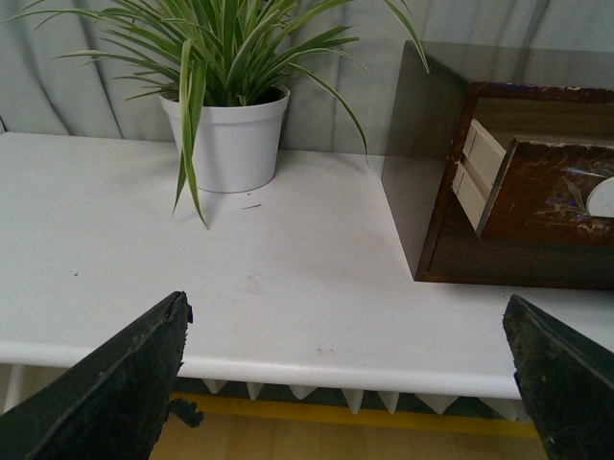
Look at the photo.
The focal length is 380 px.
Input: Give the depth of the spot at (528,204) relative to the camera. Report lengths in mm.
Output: 264 millimeters
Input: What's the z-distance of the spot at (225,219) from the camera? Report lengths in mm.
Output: 498 millimeters
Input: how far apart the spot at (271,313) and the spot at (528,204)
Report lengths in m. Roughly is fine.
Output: 0.23 meters
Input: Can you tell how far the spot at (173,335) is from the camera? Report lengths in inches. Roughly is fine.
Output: 3 inches
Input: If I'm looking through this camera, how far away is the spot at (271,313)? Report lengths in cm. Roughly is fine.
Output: 36 centimeters
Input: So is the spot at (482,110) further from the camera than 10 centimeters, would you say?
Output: Yep
